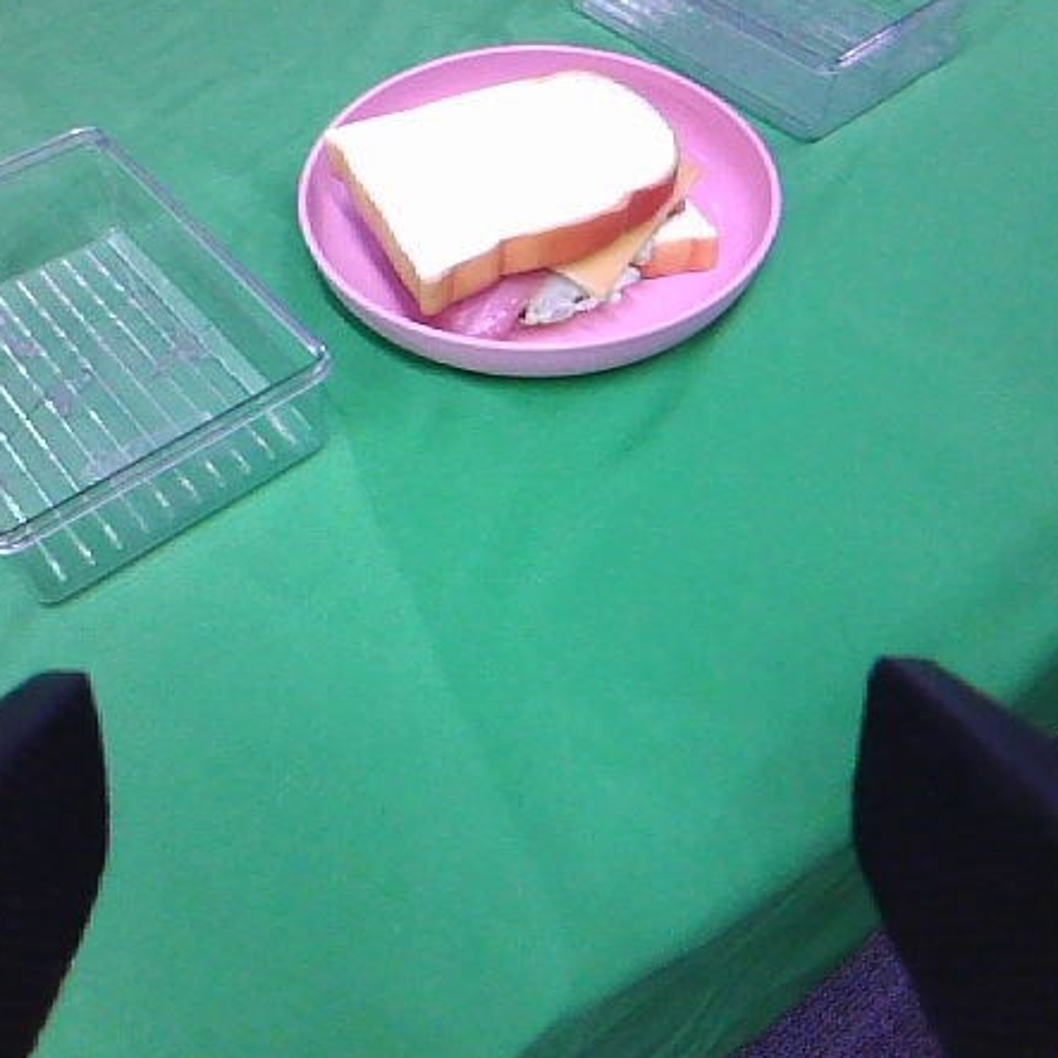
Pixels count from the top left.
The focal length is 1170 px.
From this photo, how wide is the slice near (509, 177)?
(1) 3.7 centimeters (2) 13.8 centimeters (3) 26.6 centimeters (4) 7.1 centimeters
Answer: (2) 13.8 centimeters
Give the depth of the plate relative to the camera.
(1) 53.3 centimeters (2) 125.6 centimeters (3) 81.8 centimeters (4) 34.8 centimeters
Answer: (1) 53.3 centimeters
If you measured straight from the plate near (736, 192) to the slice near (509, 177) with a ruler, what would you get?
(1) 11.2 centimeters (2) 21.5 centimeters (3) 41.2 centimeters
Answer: (1) 11.2 centimeters
